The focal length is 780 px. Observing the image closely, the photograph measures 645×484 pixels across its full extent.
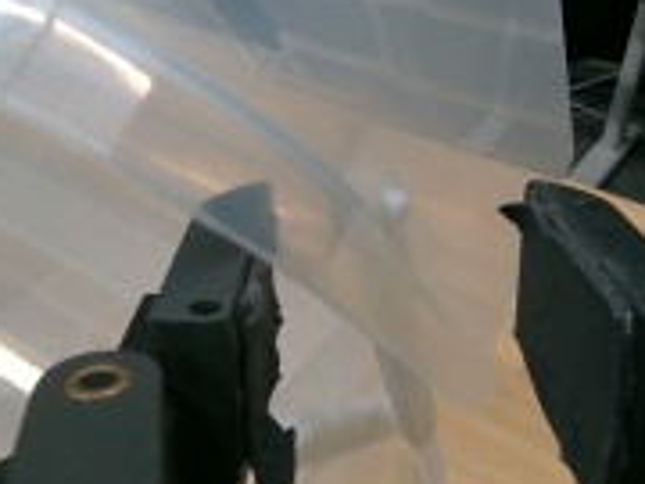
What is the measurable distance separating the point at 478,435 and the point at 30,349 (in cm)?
21.8

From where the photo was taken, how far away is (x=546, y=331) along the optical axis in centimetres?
9.3

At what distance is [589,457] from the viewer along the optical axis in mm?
82

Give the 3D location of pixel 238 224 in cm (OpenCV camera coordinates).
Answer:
(-0.9, -0.2, 8.8)

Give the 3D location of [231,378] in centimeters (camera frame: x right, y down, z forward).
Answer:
(-0.9, 1.3, 7.6)

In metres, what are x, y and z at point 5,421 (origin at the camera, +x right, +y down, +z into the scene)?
(-0.140, 0.079, 0.353)

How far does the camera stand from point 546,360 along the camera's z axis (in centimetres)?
9.3

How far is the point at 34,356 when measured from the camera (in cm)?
38.2

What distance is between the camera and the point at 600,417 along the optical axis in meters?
0.078

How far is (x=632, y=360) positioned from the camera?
0.239 feet

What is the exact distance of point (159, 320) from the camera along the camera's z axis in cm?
7.4

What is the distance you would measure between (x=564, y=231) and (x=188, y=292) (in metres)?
0.043

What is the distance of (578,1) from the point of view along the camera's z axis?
1.997 metres

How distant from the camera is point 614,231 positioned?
8.8 centimetres
